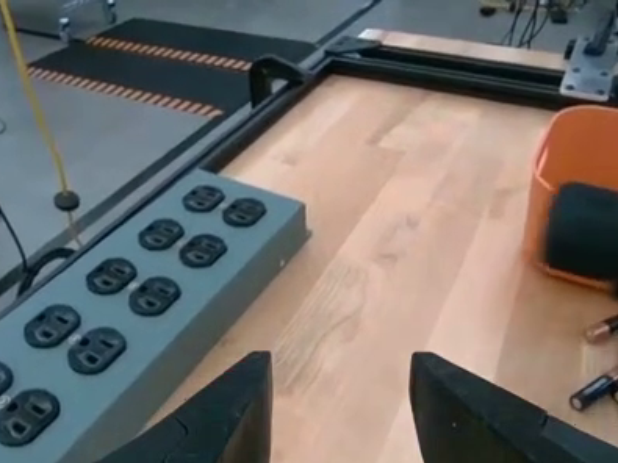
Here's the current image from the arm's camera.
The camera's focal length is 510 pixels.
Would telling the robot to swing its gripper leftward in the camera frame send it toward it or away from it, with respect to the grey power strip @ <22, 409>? toward it
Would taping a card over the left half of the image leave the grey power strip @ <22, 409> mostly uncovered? no
